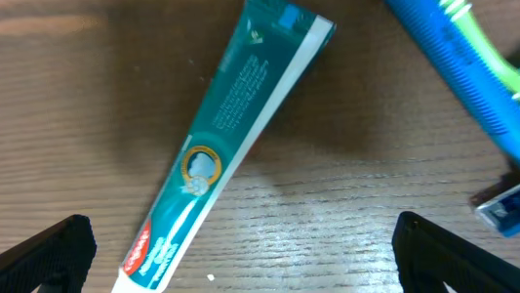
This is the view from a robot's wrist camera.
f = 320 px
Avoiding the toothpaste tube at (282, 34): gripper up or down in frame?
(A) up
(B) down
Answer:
(B)
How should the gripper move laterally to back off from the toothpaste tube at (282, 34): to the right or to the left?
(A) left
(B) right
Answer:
(A)
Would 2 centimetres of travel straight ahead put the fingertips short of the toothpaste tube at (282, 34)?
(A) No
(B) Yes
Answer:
(B)
